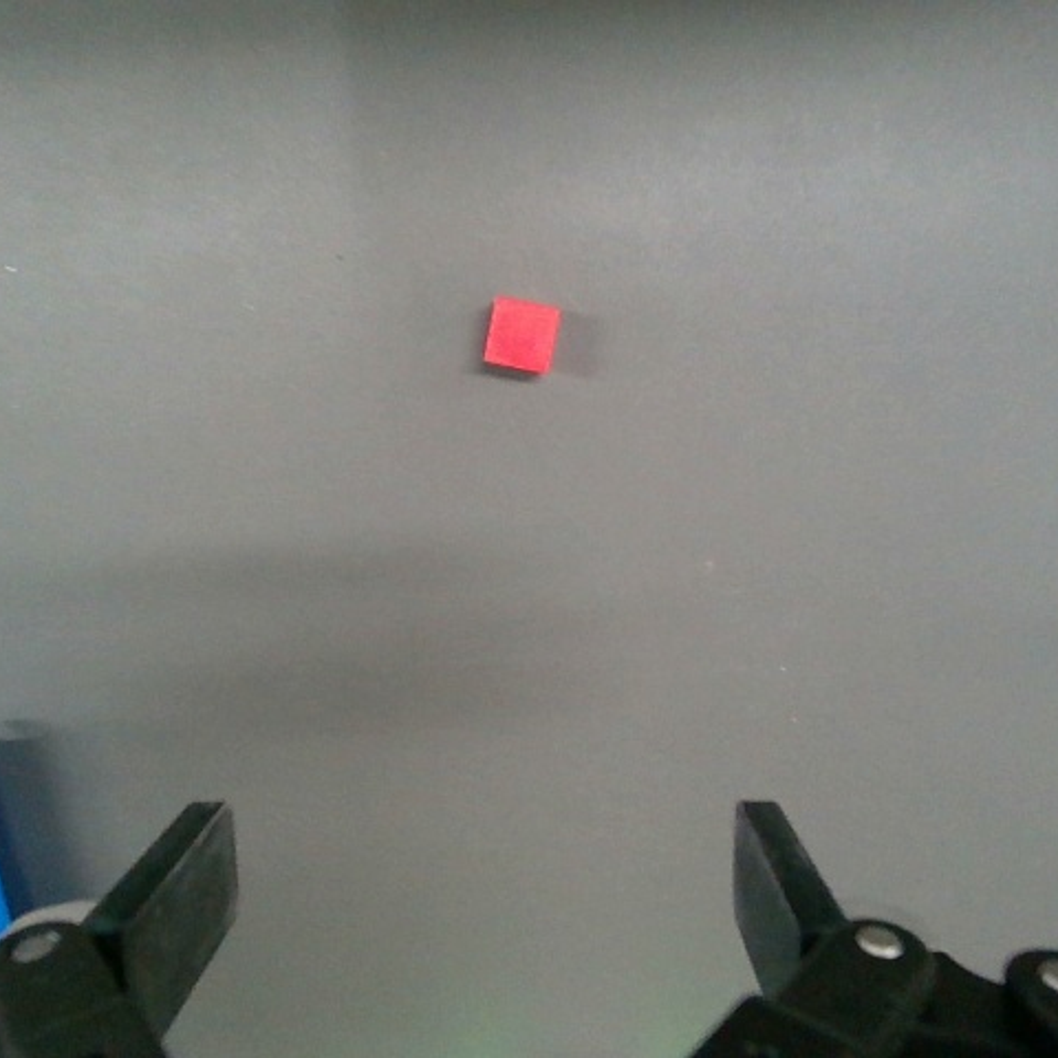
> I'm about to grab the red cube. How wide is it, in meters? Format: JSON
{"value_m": 0.035}
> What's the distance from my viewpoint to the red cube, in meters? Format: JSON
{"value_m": 0.472}
